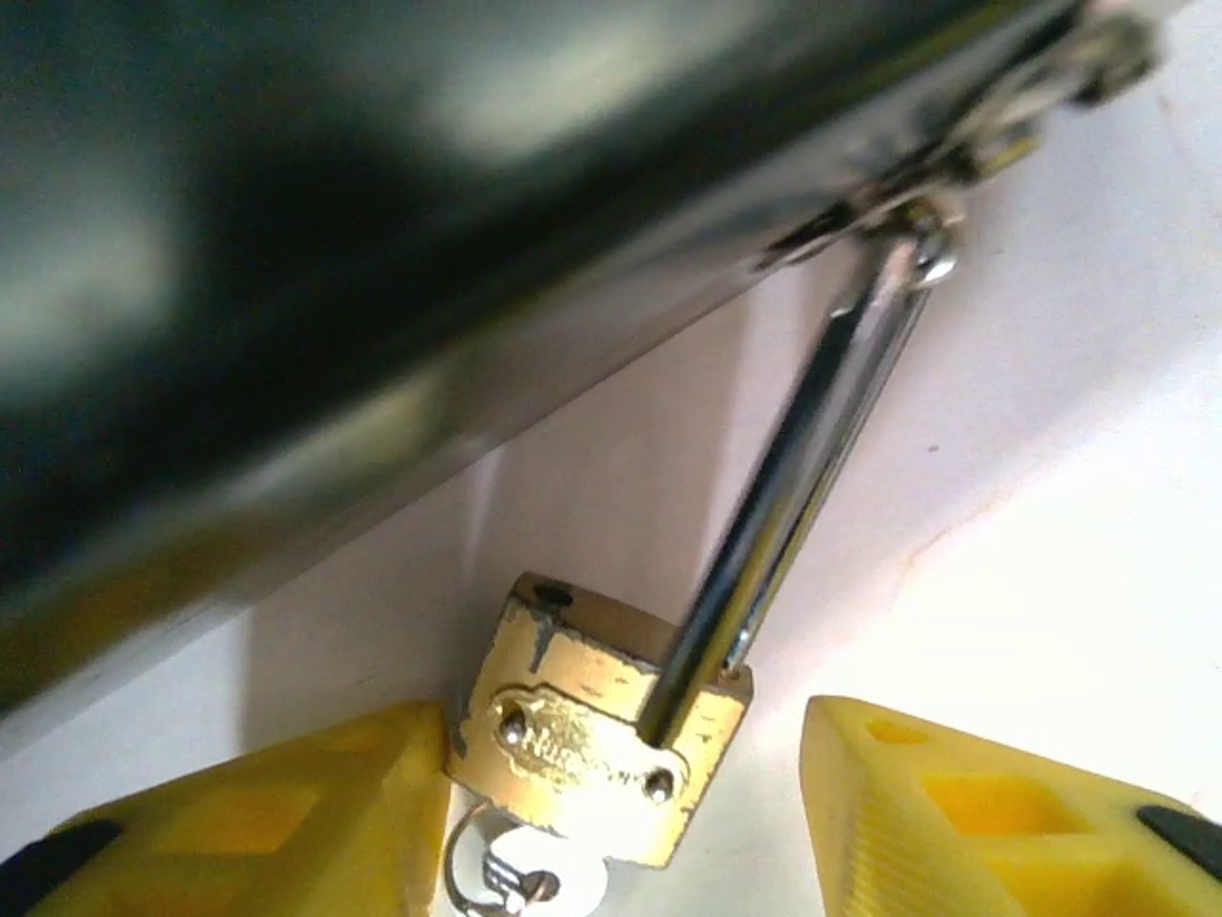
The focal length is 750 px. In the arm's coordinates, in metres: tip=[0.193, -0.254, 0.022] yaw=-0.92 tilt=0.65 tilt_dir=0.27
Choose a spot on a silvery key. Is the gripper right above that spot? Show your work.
Silvery key: pixel (512, 881)
Where the gripper would land: (624, 737)
Error right in the image ≈ -0.013 m
Error up in the image ≈ -0.018 m
Image right, in the arm's axes = (cos(yaw), sin(yaw)) = (cos(-0.92), sin(-0.92)) = (0.606, -0.796)
Image up, in the arm's axes = (-sin(yaw), cos(yaw)) = (0.796, 0.606)
Move = error right * image right + error up * image up = -0.013 * (0.606, -0.796) + (-0.018) * (0.796, 0.606) = (-0.022, -0.001) m
New position = tip + move = (0.193, -0.254) + (-0.022, -0.001) = (0.171, -0.255) m
Length of the move = sqrt((-0.022)^2 + (-0.001)^2) = 0.022 m
Lined up (within 0.02 m)? 0.022 >= 0.02, so no
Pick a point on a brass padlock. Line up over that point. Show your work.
Brass padlock: pixel (583, 734)
Where the gripper would land: (624, 737)
Error right in the image ≈ -0.007 m
Error up in the image ≈ 0.003 m
Image right, in the arm's axes = (cos(yaw), sin(yaw)) = (cos(-0.92), sin(-0.92)) = (0.606, -0.796)
Image up, in the arm's axes = (-sin(yaw), cos(yaw)) = (0.796, 0.606)
Move = error right * image right + error up * image up = -0.007 * (0.606, -0.796) + 0.003 * (0.796, 0.606) = (-0.002, 0.007) m
New position = tip + move = (0.193, -0.254) + (-0.002, 0.007) = (0.191, -0.247) m
Length of the move = sqrt((-0.002)^2 + 0.007^2) = 0.007 m
Lined up to begin with (within 0.02 m)? 0.007 < 0.02, so yes
